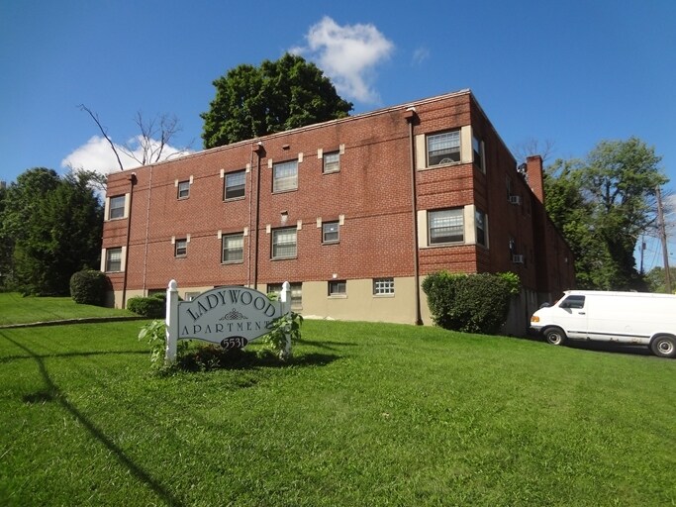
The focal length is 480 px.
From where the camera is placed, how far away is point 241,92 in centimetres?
3612

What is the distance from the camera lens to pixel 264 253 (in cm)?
2105

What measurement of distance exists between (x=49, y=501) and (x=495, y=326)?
1405cm

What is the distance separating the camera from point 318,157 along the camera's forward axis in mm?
20344

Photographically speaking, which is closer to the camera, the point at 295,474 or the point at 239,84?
the point at 295,474

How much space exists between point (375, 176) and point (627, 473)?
15.4 m

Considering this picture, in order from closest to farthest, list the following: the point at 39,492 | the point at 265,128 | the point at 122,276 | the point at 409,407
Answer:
the point at 39,492, the point at 409,407, the point at 122,276, the point at 265,128

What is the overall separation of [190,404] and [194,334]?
6.40ft

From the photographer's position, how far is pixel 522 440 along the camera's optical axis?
504 centimetres

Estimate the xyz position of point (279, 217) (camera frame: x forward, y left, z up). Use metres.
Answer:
(20.88, 2.54, 1.57)

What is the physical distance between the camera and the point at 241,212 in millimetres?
22031

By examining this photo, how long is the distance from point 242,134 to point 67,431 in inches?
1294

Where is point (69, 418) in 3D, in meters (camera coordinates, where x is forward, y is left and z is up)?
(5.02, 2.81, -1.73)

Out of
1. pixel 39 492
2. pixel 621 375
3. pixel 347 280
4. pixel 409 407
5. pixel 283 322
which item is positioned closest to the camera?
pixel 39 492

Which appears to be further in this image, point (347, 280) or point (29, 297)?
point (29, 297)

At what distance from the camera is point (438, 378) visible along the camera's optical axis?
750 centimetres

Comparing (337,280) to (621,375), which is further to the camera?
(337,280)

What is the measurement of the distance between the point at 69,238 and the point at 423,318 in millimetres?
22039

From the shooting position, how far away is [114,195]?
27.1 metres

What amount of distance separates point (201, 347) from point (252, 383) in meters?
1.47

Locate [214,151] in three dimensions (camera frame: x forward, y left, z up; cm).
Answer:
(2364, 610, 505)

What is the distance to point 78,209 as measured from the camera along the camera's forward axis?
95.0ft

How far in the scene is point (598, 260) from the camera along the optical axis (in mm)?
47156
